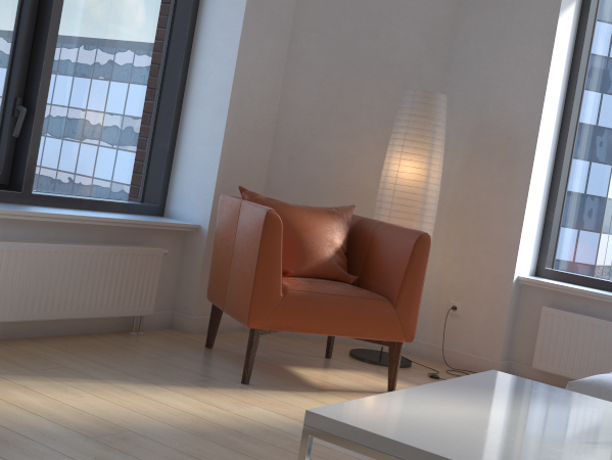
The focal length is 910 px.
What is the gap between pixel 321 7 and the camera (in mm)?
5342

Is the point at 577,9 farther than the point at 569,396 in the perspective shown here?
Yes

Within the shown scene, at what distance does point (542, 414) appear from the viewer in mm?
2395

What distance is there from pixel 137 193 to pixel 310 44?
1342 mm

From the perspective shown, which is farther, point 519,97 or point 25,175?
point 519,97

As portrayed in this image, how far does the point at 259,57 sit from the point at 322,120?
562 millimetres

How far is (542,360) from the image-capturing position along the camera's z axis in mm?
5149

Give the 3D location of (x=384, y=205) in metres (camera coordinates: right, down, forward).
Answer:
(0.44, -0.14, 5.06)

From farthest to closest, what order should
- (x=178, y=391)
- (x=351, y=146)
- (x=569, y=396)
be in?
(x=351, y=146) → (x=178, y=391) → (x=569, y=396)

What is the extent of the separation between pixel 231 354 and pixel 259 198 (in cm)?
82

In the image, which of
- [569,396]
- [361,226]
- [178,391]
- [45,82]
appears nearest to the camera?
[569,396]

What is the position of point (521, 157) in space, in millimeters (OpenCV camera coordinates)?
(1251, -418, 5227)

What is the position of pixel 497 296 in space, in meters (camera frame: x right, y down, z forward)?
(1.11, 0.39, 5.27)

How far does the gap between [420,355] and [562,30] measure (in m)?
2.10

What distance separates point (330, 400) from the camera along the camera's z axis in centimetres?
406

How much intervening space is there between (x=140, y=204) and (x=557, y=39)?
8.40 feet

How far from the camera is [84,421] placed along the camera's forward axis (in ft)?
10.4

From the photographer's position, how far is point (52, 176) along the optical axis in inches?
183

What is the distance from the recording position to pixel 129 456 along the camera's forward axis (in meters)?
2.89

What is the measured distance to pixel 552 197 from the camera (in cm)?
546

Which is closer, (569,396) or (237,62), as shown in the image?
(569,396)

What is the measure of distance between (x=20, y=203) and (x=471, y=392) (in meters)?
2.66

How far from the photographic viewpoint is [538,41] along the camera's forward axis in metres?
5.20
